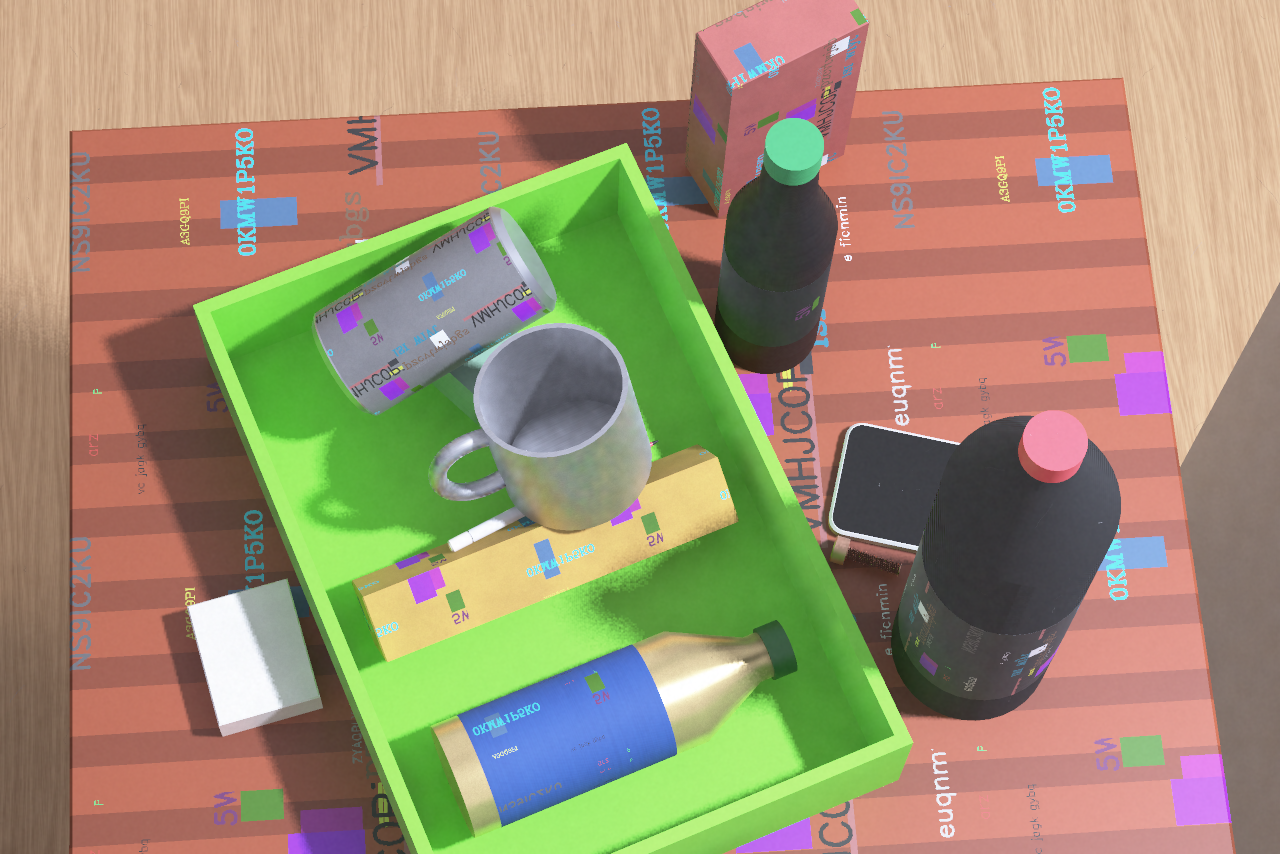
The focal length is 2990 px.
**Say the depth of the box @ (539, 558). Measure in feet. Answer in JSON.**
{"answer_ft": 5.3}

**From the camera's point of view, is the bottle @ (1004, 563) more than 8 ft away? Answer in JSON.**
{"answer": false}

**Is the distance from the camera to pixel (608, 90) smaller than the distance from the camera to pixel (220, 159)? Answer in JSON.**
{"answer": false}

